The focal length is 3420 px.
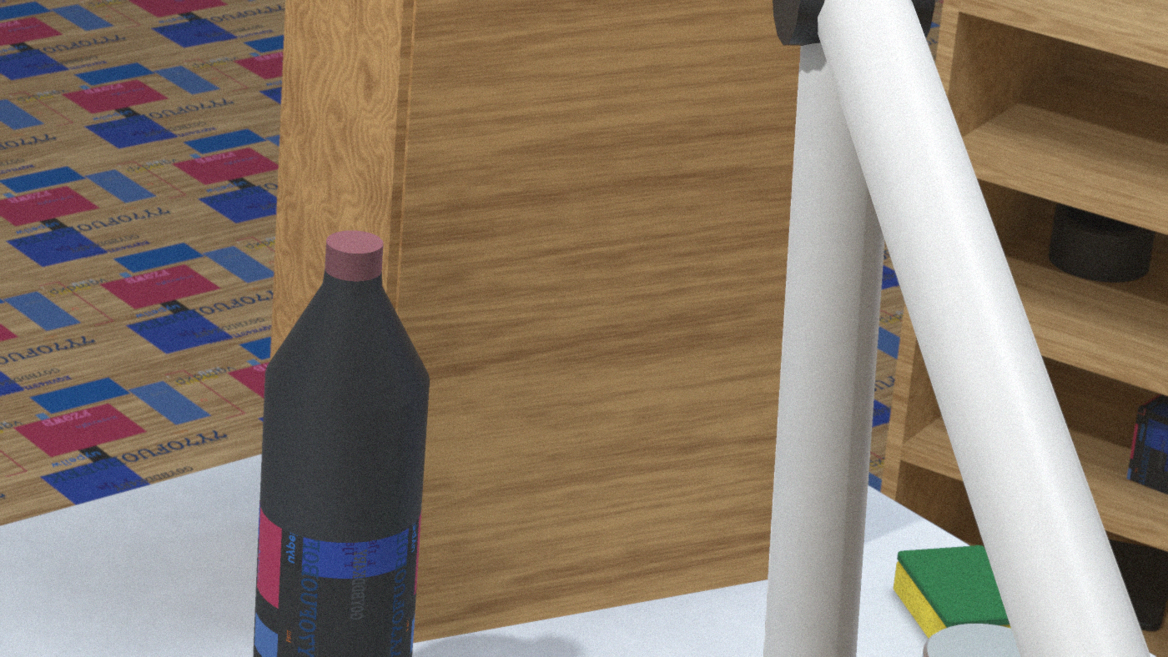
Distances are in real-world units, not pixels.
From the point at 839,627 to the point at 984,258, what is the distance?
0.289 metres

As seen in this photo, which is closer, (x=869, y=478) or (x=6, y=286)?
(x=869, y=478)

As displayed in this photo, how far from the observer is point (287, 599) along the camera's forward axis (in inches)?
72.71

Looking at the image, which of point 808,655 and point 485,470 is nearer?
point 808,655

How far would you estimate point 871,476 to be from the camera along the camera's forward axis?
387.8 cm

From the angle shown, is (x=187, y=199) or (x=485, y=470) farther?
(x=187, y=199)

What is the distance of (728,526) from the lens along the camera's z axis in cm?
211.3

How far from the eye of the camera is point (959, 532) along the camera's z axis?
3413mm

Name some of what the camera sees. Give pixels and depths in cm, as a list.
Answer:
- bottle (342, 471): 180.6 cm

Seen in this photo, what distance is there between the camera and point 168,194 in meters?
4.455

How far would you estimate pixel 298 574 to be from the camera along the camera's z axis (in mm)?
1837

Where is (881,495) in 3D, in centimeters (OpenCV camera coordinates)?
(19.6, 11.0, 226.1)

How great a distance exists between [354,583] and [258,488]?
1.243ft

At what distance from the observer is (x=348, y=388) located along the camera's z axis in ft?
5.879

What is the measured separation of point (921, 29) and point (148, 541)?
79.4 centimetres

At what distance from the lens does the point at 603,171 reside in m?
1.961

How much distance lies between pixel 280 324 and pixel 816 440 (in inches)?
23.33

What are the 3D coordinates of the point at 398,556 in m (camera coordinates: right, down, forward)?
(-0.100, 0.123, 1.845)
